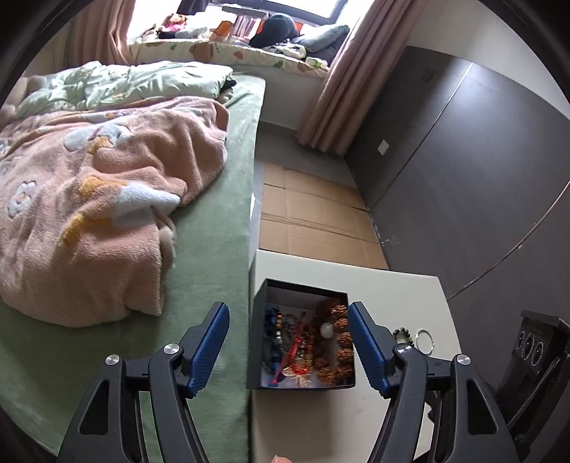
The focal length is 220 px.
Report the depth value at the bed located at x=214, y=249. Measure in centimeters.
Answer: 30.1 centimeters
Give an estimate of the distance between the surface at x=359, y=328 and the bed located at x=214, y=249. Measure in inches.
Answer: 9.8 inches
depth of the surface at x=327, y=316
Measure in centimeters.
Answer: 25.1 centimeters
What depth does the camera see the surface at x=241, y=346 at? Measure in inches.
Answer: 9.3 inches
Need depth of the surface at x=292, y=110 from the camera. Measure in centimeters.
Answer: 144.5 centimeters
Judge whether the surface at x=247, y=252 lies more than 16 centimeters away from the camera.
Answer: yep
